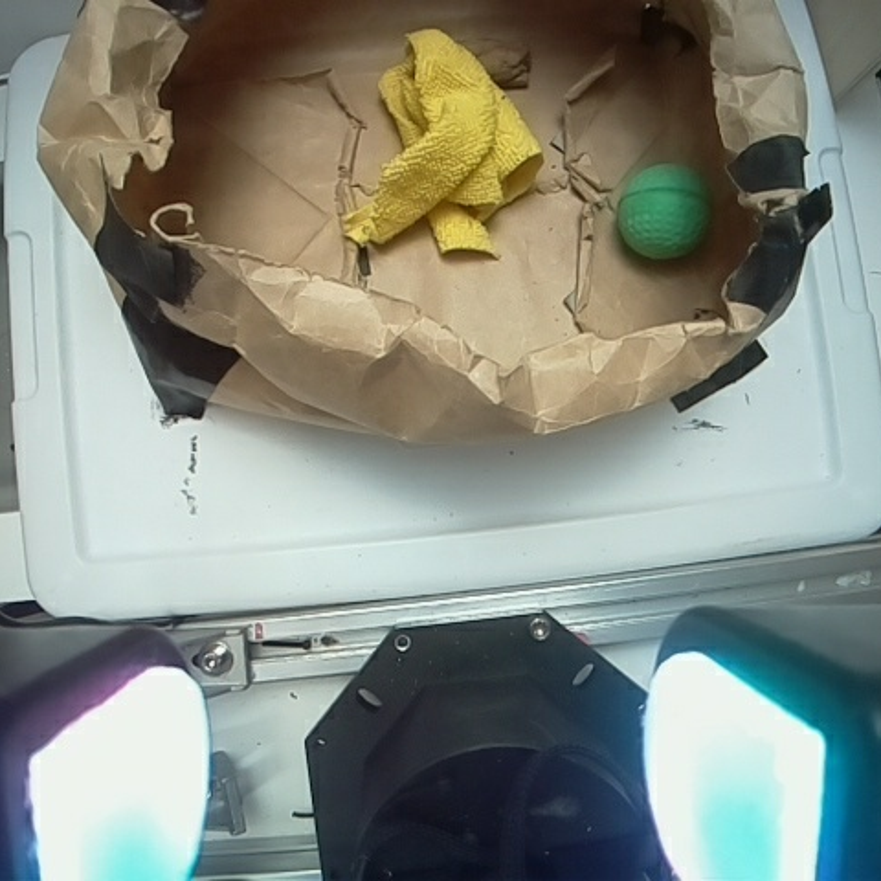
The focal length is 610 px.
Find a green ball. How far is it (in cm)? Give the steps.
Pixel: (665, 210)
Edge pixels: (662, 164), (662, 261)
Size in the image = 261 − 164 = 97 px
Real size ≈ 4.2 cm
Distance from the camera = focal length × real size / size in the image = 610 × 4.2 / 97 = 26.4 cm
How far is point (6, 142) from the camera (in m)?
0.29
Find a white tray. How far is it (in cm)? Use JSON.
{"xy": [401, 512], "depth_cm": 27.5}
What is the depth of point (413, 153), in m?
0.24
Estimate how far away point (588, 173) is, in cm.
27.9
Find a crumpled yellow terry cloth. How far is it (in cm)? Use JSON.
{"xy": [446, 144], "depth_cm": 23.9}
